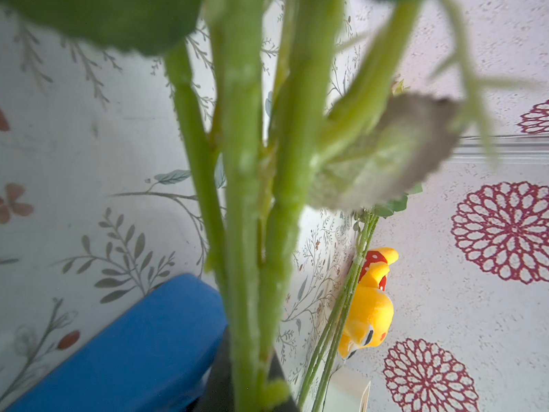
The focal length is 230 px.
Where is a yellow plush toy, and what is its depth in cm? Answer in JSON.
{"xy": [370, 311], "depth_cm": 37.4}
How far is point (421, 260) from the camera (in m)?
0.578
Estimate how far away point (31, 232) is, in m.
0.074
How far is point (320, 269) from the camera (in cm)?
33.3
